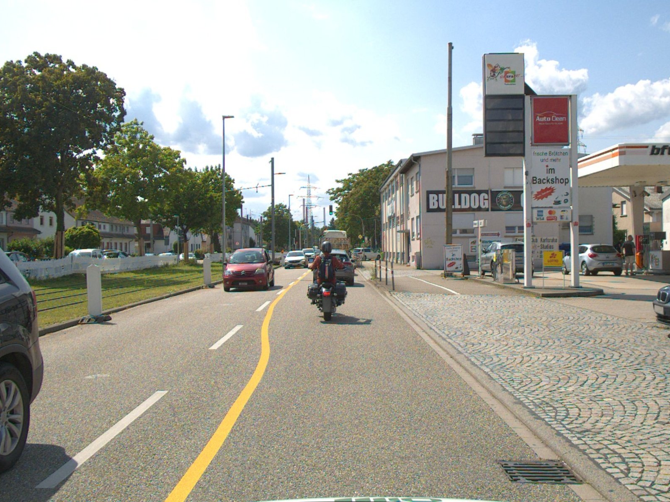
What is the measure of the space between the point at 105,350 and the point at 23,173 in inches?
1045

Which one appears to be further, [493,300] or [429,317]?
[493,300]

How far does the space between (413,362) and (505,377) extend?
1.63 metres

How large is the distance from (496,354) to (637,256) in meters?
27.1

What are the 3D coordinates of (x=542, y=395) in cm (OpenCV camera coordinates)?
(213, 141, 689)

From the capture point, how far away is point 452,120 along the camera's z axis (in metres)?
33.1

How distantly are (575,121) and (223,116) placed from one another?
21.8m

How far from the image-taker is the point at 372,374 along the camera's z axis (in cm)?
838

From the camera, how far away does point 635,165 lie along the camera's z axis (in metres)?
25.5

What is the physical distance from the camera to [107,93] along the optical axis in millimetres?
37200

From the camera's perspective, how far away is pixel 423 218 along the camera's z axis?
46.0m

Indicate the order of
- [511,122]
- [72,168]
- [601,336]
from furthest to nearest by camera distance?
[72,168]
[511,122]
[601,336]

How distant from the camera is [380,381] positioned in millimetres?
7924

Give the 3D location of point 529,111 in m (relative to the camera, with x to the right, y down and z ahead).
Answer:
(6.33, -4.36, 21.89)

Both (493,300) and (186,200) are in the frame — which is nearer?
(493,300)

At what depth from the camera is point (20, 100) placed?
113ft

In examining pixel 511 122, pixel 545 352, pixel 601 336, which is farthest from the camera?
pixel 511 122

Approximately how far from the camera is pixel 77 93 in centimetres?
3601

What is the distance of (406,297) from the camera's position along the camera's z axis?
20.5m

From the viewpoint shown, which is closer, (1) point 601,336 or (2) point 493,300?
(1) point 601,336

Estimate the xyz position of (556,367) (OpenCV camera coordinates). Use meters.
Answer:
(2.75, 1.39, 8.34)

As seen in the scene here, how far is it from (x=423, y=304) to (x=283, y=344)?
810 cm

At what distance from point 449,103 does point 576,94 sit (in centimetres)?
1164
